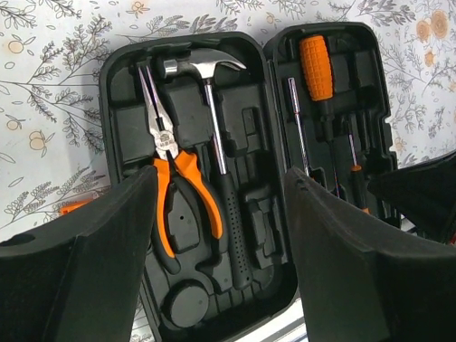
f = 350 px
Current distance from fingertips to the case (cm)?
19.0
Current distance from fingertips to the black handle near x=237, y=244 (cm)?
17.7
